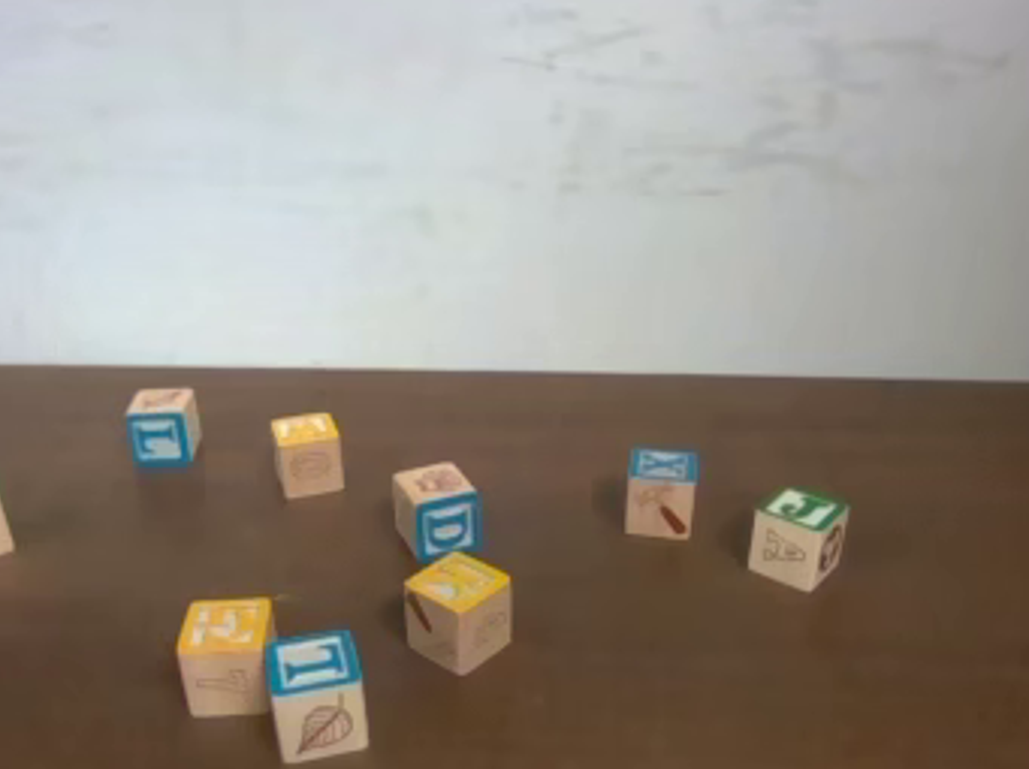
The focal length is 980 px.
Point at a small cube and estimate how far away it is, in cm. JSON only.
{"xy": [801, 517], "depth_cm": 41.3}
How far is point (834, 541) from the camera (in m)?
0.417
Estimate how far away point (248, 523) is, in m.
0.470
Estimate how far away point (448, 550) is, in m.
0.438
